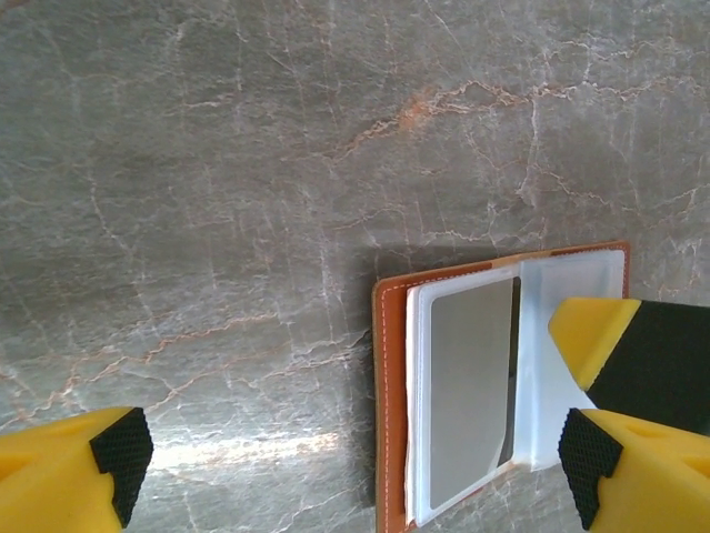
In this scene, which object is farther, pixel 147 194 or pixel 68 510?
pixel 147 194

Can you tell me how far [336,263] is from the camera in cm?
15.3

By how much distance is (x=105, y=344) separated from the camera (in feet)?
0.40

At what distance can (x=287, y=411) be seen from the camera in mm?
153

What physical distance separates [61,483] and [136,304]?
0.07 m

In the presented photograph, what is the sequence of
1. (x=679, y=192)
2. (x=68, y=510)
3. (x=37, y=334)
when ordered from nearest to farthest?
1. (x=68, y=510)
2. (x=37, y=334)
3. (x=679, y=192)

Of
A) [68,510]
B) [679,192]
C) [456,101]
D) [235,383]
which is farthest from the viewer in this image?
[679,192]

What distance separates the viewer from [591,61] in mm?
197

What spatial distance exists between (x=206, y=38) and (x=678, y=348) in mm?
166

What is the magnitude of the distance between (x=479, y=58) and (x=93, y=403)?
17.7cm

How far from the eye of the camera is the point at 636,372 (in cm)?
13.7

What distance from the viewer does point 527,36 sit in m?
0.18

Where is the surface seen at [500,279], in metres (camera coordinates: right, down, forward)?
(0.058, 0.005, 0.176)

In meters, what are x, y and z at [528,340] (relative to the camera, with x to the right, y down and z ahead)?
(0.076, 0.032, 0.192)

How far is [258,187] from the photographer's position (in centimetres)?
13.6

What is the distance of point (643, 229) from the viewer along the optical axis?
23.5 cm

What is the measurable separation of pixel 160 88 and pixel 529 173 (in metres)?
0.15

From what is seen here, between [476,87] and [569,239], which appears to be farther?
[569,239]

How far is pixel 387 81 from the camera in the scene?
0.497ft

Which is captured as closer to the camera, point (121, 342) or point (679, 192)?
point (121, 342)

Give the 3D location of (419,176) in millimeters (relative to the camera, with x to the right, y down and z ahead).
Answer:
(24, -34, 164)

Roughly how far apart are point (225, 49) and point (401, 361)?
11.7 centimetres

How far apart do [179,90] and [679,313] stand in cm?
16.2
